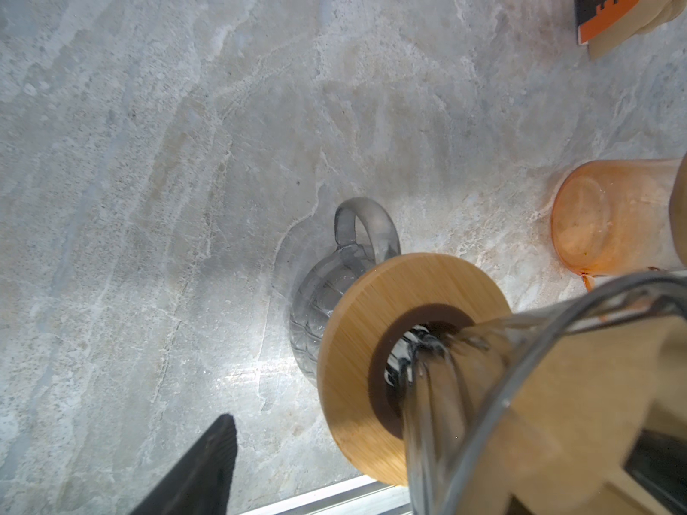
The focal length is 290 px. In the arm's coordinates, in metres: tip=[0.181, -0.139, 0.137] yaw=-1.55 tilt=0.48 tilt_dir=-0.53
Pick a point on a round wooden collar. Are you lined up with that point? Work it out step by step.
Round wooden collar: at (433, 290)
Spot straight below the gripper: (316, 394)
Error right in the image ≈ 0.053 m
Error up in the image ≈ 0.038 m
Image right, in the arm's axes = (cos(yaw), sin(yaw)) = (cos(-1.55), sin(-1.55)) = (0.021, -1.000)
Image up, in the arm's axes = (-sin(yaw), cos(yaw)) = (1.000, 0.021)
Move = error right · image right + error up · image up = 0.053 · (0.021, -1.000) + 0.038 · (1.000, 0.021) = (0.039, -0.052) m
New position = tip + move = (0.181, -0.139) + (0.039, -0.052) = (0.220, -0.191) m
Length of the move = √(0.039² + (-0.052)²) = 0.065 m
Lined up (within 0.02 m)? 0.065 ≥ 0.02, so no
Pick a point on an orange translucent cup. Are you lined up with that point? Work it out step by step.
Orange translucent cup: at (611, 208)
Spot straight below the gripper: (316, 394)
Error right in the image ≈ 0.256 m
Error up in the image ≈ 0.083 m
Image right, in the arm's axes = (cos(yaw), sin(yaw)) = (cos(-1.55), sin(-1.55)) = (0.021, -1.000)
Image up, in the arm's axes = (-sin(yaw), cos(yaw)) = (1.000, 0.021)
Move = error right · image right + error up · image up = 0.256 · (0.021, -1.000) + 0.083 · (1.000, 0.021) = (0.088, -0.254) m
New position = tip + move = (0.181, -0.139) + (0.088, -0.254) = (0.269, -0.393) m
Length of the move = √(0.088² + (-0.254)²) = 0.269 m
Lined up (within 0.02 m)? 0.269 ≥ 0.02, so no
